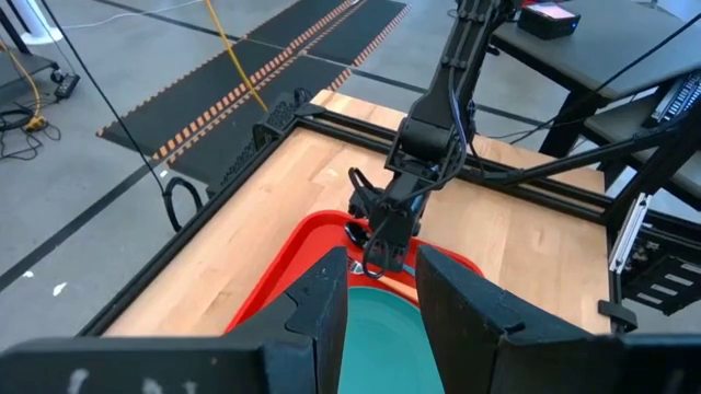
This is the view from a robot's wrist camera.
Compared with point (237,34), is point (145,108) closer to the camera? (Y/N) Y
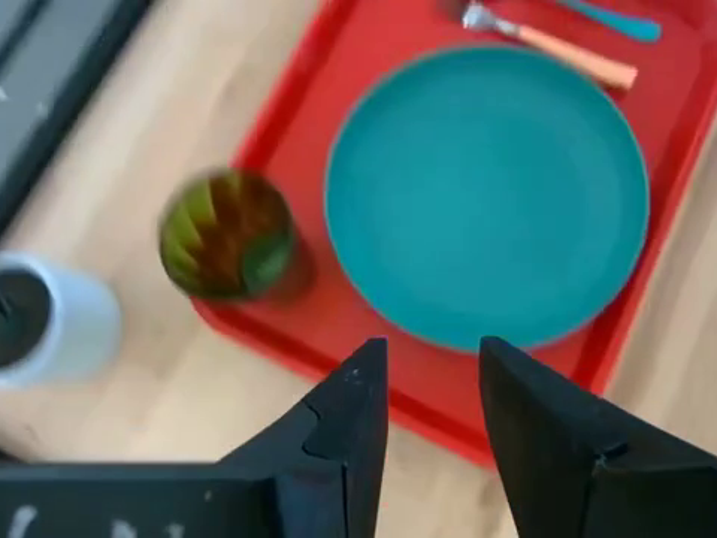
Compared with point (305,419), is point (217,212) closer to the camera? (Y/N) N
